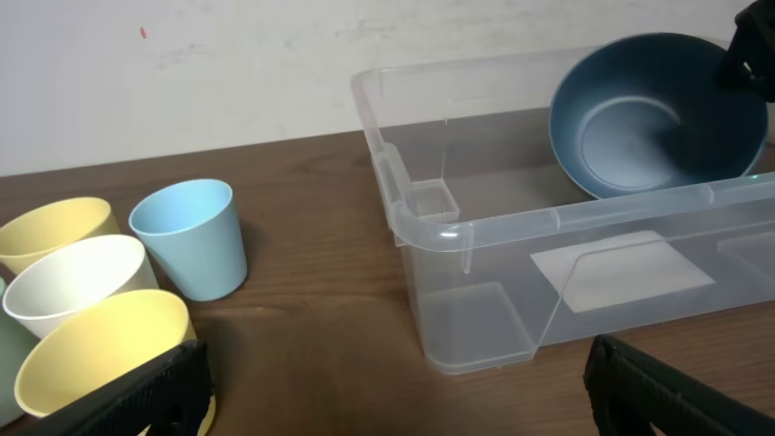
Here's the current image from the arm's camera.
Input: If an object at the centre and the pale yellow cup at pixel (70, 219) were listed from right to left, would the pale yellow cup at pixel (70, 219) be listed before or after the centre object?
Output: After
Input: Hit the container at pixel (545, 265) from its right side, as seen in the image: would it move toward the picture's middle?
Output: Yes
